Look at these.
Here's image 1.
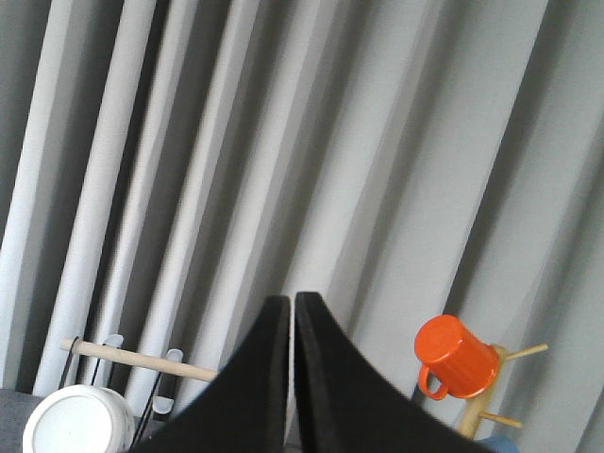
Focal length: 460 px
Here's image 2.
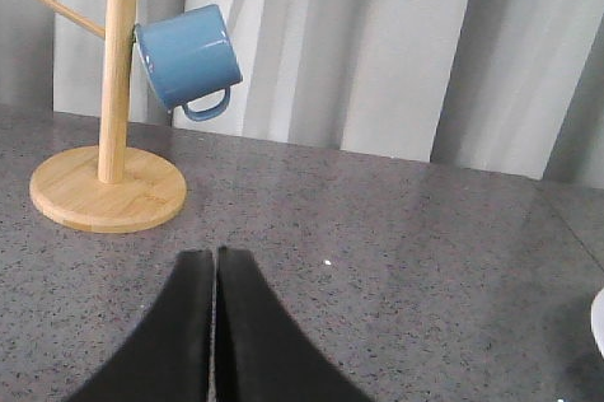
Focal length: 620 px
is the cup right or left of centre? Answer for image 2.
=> left
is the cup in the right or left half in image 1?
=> right
